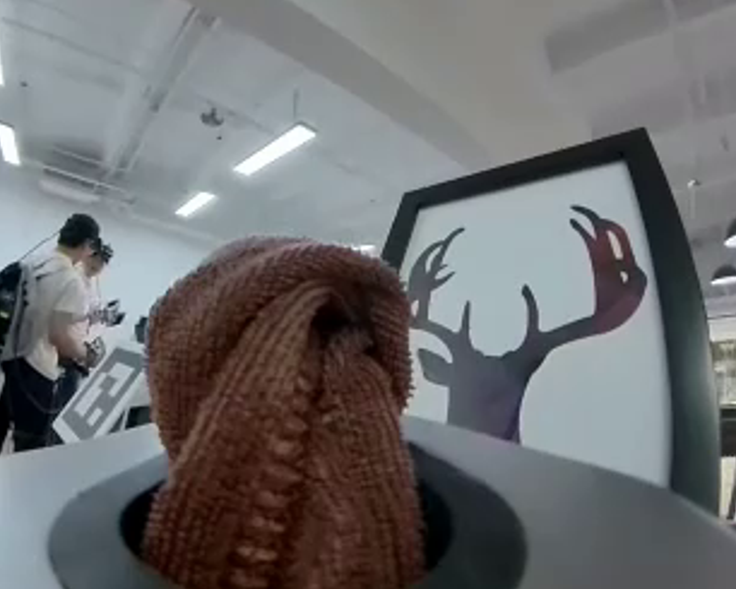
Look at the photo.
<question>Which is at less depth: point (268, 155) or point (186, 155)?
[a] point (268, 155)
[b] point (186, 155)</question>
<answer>[a] point (268, 155)</answer>
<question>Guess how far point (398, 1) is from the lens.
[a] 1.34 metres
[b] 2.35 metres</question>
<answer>[a] 1.34 metres</answer>
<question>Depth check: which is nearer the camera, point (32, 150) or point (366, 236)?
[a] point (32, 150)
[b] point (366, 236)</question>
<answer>[a] point (32, 150)</answer>
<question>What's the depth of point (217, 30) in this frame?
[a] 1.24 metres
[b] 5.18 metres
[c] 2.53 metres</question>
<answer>[c] 2.53 metres</answer>
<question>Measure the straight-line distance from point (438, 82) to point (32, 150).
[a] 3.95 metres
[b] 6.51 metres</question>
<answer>[b] 6.51 metres</answer>
